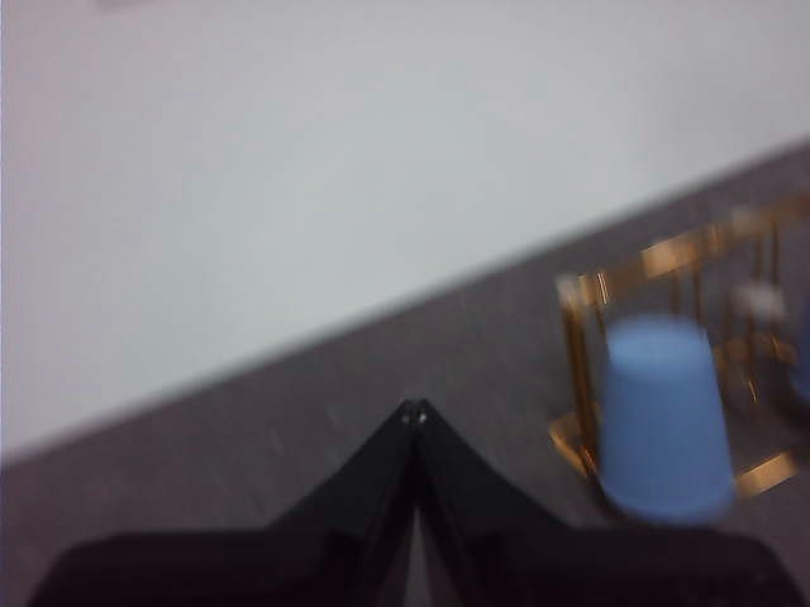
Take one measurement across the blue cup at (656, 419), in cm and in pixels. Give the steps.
Real span ≈ 7.2 cm
Edges: (603, 419), (723, 419)
Span in pixels = 723 - 603 = 120 px
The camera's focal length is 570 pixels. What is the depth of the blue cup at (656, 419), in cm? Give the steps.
Depth = focal length · real span / span in pixels = 570 · 7.2 / 120 = 34.2 cm
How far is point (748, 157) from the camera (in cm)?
97.3
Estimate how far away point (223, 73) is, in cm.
66.5
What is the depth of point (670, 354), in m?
0.336
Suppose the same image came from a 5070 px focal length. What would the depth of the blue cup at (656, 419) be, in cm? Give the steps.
Depth = focal length · real span / span in pixels = 5070 · 7.2 / 120 = 304.2 cm
